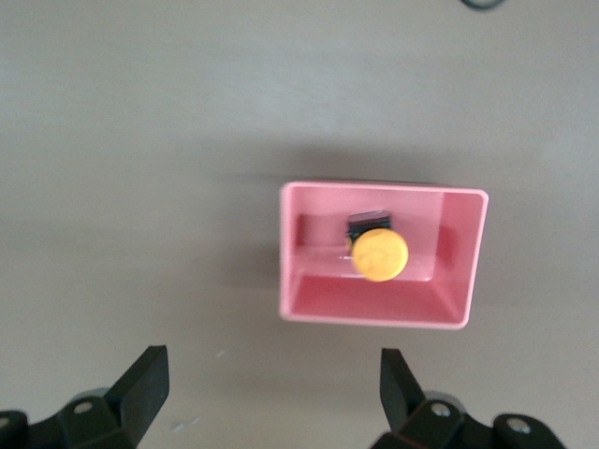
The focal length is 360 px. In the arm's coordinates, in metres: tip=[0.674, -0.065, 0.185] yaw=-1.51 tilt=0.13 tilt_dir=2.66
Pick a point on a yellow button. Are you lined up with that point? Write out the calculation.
Yellow button: at (379, 252)
Spot straight below the gripper: (301, 244)
Error right in the picture ≈ 0.060 m
Error up in the picture ≈ 0.018 m, ignoring height (the point only appears below the landing spot because of the viewpoint)
Picture right, in the arm's axes = (cos(yaw), sin(yaw)) = (cos(-1.51), sin(-1.51)) = (0.061, -0.998)
Picture up, in the arm's axes = (-sin(yaw), cos(yaw)) = (0.998, 0.061)
Move = error right × picture right + error up × picture up = 0.060 × (0.061, -0.998) + 0.018 × (0.998, 0.061) = (0.022, -0.059) m
Goal = tip + move = (0.674, -0.065) + (0.022, -0.059) = (0.696, -0.124) m
Length of the move = √(0.022² + (-0.059)²) = 0.063 m
Lined up (within 0.02 m)? 0.063 ≥ 0.02, so no
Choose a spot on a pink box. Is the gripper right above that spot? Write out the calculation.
Pink box: at (440, 220)
Spot straight below the gripper: (301, 244)
Error right in the picture ≈ 0.127 m
Error up in the picture ≈ 0.025 m
Picture right, in the arm's axes = (cos(yaw), sin(yaw)) = (cos(-1.51), sin(-1.51)) = (0.061, -0.998)
Picture up, in the arm's axes = (-sin(yaw), cos(yaw)) = (0.998, 0.061)
Move = error right × picture right + error up × picture up = 0.127 × (0.061, -0.998) + 0.025 × (0.998, 0.061) = (0.033, -0.125) m
Goal = tip + move = (0.674, -0.065) + (0.033, -0.125) = (0.707, -0.190) m
Length of the move = √(0.033² + (-0.125)²) = 0.129 m
Lined up (within 0.02 m)? 0.129 ≥ 0.02, so no
